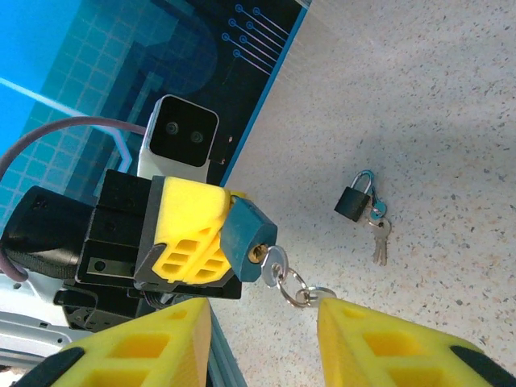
If I slice the image with a vertical cut through the gripper, which piece, left or right, would not contain the silver key at pixel <380, 226>? left
If I flick the silver key at pixel <380, 226> sideways toward whichever left-or-right border of the image is closest, does it go left or right? right
To centre the small black padlock at pixel <353, 201> in the frame, would a left or right pan of the camera help? right
